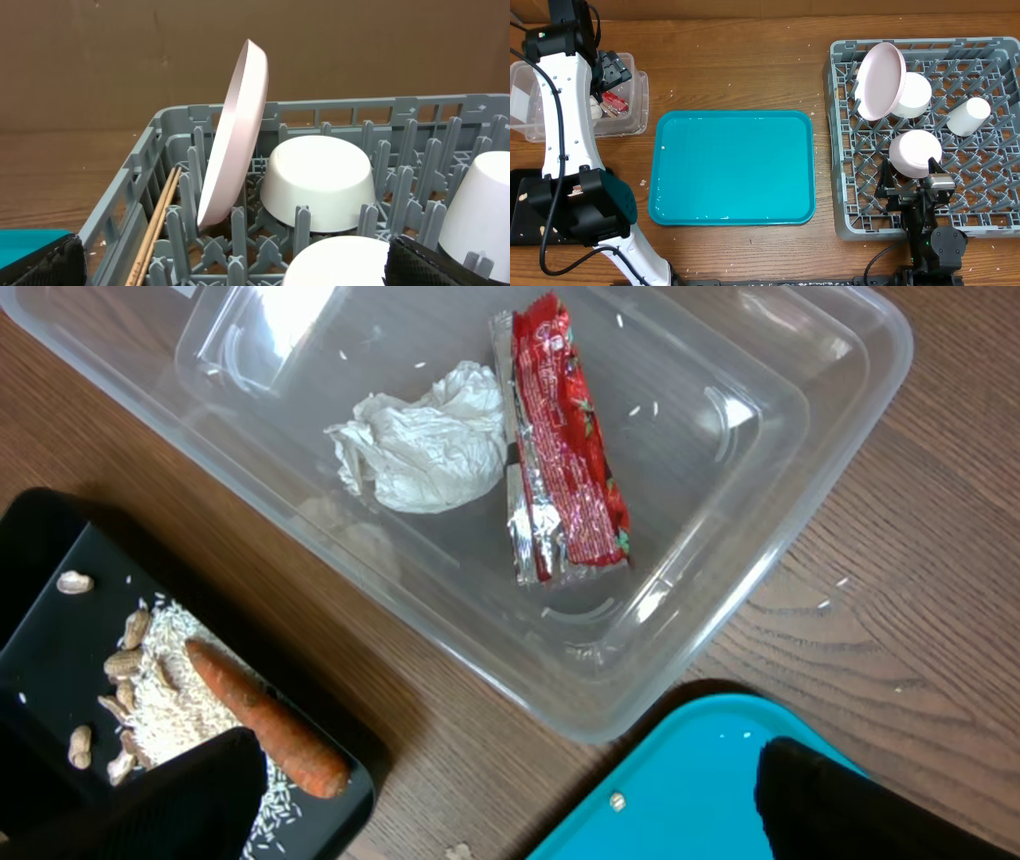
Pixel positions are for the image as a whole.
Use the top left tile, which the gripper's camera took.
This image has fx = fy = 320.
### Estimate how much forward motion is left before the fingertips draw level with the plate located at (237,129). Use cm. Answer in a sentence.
The plate located at (237,129) is 14 centimeters ahead.

